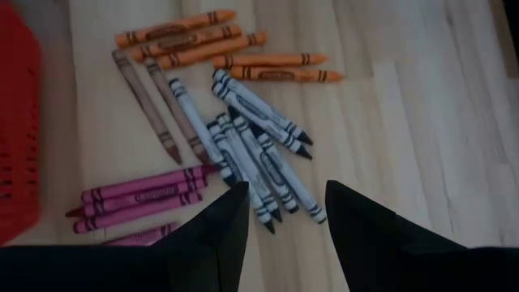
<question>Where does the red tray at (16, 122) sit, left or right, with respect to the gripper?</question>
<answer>Left</answer>
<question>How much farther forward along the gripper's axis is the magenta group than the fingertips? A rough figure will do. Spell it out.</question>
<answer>Two inches</answer>
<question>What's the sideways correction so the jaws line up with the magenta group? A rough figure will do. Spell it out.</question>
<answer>Left: four inches</answer>
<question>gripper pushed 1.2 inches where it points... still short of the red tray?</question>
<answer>Yes</answer>
